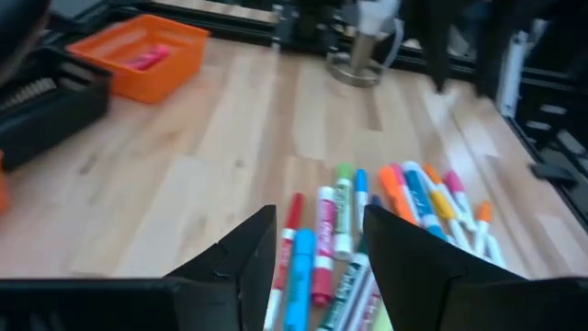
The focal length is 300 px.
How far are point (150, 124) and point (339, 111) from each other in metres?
0.27

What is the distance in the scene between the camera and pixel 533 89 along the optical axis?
59.2 centimetres

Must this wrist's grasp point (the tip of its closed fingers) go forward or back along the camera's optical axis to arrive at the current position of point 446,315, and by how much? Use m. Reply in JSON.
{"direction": "back", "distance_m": 0.049}

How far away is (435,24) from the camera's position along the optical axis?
20.7 cm

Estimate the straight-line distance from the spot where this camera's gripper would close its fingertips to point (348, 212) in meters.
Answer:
0.20

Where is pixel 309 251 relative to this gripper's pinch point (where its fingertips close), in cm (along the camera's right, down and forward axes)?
(0.2, 5.5, 15.5)

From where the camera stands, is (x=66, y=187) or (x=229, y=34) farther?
(x=229, y=34)

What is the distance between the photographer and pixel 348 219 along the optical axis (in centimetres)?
29.6

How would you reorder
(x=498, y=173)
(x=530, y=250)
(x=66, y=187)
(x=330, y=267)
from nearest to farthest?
(x=330, y=267) → (x=66, y=187) → (x=530, y=250) → (x=498, y=173)

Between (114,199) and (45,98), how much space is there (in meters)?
0.20

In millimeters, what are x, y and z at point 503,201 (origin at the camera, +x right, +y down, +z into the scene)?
(259, 42, 369)

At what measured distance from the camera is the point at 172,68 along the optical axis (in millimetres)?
410

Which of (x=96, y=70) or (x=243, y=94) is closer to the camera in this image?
(x=96, y=70)

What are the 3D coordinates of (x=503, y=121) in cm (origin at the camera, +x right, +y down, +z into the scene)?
(35.8, -8.0, 50.7)

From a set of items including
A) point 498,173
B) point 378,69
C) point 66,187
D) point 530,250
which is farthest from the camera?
point 378,69

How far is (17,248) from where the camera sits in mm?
244

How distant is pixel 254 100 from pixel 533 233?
15.44 inches

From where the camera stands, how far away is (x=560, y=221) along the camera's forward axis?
0.36 meters

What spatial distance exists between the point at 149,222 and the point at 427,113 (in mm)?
437

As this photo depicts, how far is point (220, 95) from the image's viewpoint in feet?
1.45

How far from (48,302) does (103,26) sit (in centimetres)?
63.4

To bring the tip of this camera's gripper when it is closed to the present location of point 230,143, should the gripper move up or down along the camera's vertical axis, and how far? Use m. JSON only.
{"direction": "up", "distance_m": 0.049}

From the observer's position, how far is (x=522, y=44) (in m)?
0.52

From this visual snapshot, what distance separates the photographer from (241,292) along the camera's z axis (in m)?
0.06

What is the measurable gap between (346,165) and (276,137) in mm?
101

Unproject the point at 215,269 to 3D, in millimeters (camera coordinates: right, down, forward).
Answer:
(-17, 21, 61)

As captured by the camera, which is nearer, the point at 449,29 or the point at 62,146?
the point at 449,29
